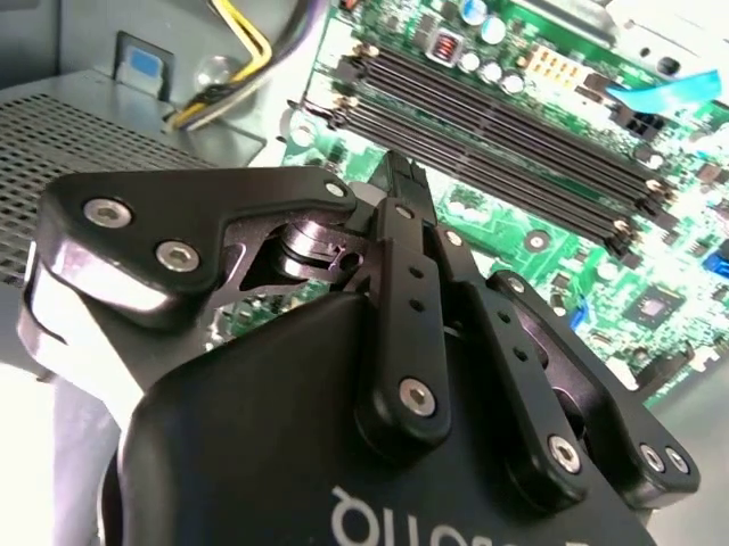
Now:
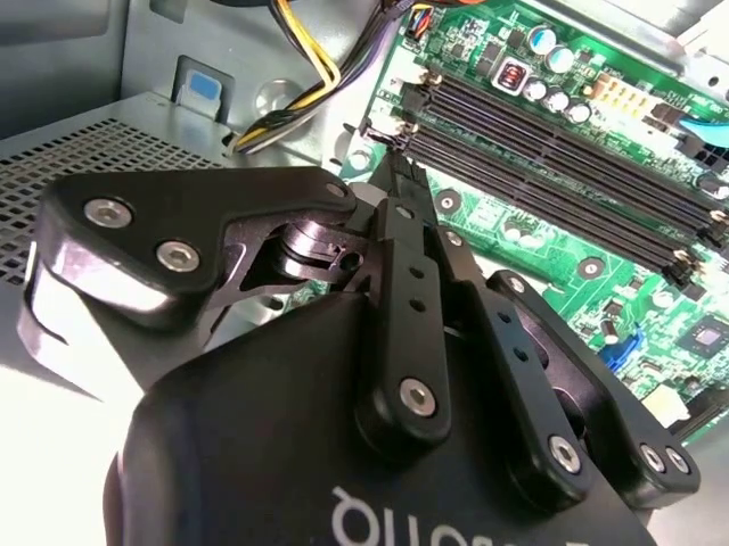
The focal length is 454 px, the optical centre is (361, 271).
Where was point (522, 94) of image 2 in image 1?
[456, 66]
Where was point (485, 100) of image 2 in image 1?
[422, 72]
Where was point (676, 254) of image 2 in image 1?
[616, 225]
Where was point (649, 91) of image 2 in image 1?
[582, 62]
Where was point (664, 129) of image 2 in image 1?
[598, 99]
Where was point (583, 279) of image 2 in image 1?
[530, 252]
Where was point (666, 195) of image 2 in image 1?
[605, 166]
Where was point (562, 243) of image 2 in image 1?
[507, 217]
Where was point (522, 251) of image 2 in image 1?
[468, 226]
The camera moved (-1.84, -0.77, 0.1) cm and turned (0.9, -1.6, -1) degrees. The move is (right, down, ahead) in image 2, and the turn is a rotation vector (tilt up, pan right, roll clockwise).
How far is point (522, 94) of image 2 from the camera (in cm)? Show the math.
Match in image 1: (456, 66)
Lens distortion: small
Corrected for the turn = (456, 66) rotated by (-0.9, 1.6, 1) degrees = (472, 75)
Shift in x = 472 - 522 = -50 px
Pixels from centre = 472 - 361 = 111 px
Depth = (focal length * move right - pixels from centre * move ahead) / shift = (454 * (-1.84) - 111 * 0.1) / (-50) = (-835.36 - 11.1) / (-50) = -846.46 / (-50) = 16.9 cm
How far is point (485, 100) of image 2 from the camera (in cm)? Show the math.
Match in image 1: (422, 72)
Lens distortion: small
Corrected for the turn = (422, 72) rotated by (-0.9, 1.6, 1) degrees = (438, 81)
Shift in x = 438 - 485 = -47 px
Pixels from centre = 438 - 361 = 77 px
Depth = (focal length * move right - pixels from centre * move ahead) / shift = (454 * (-1.84) - 77 * 0.1) / (-47) = (-835.36 - 7.7) / (-47) = -843.06 / (-47) = 17.9 cm
